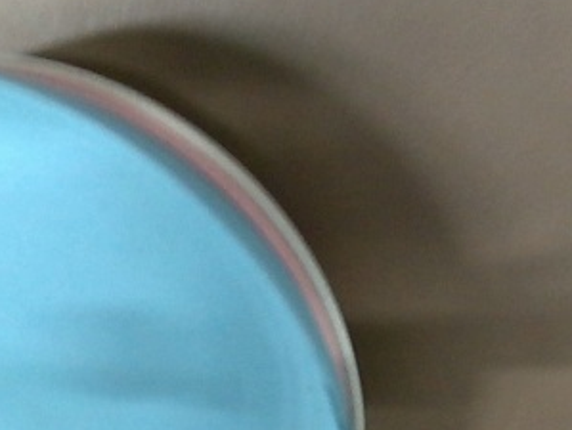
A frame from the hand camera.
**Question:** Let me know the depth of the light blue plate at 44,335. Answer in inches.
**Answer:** Roughly 9.0 in.

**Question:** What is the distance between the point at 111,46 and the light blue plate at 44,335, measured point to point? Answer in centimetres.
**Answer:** About 8.9 cm, straight-line.

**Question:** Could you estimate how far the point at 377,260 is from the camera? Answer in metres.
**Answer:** 0.211 m.

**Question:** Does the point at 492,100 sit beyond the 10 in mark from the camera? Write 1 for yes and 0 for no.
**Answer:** 0

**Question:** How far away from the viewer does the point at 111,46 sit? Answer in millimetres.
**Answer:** Depth: 214 mm.

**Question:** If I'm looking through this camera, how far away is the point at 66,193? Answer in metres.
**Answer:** Maybe 0.204 m.

